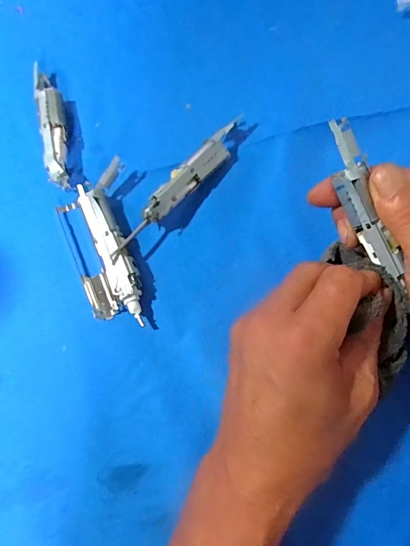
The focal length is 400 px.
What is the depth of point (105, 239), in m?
0.28
